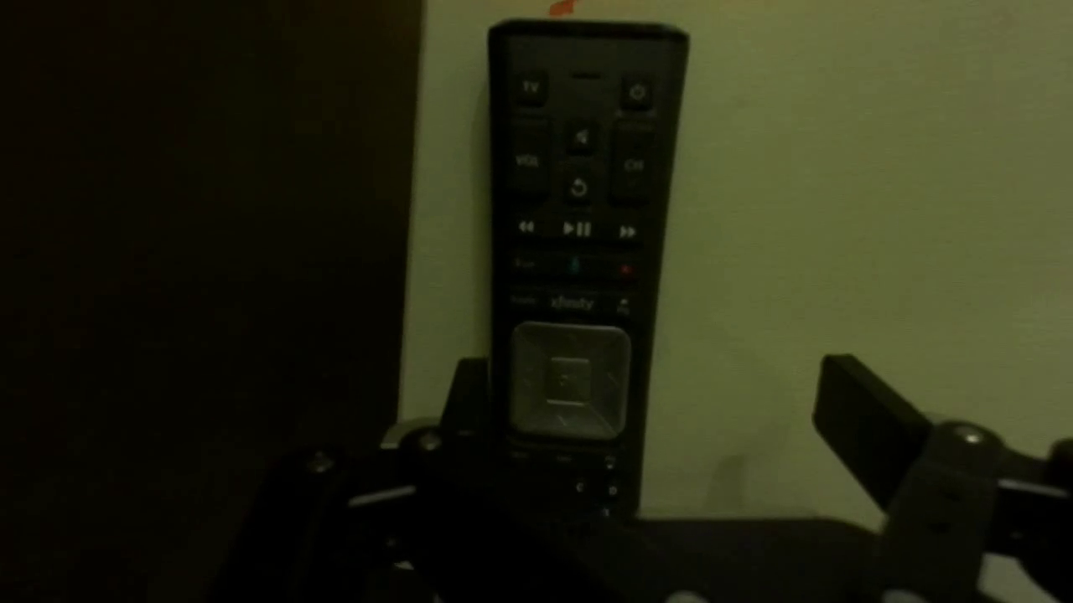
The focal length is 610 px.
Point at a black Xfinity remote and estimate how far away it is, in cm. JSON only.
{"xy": [587, 76], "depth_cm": 14.4}
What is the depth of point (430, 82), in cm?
16.9
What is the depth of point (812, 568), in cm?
8.5
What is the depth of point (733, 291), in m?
0.182
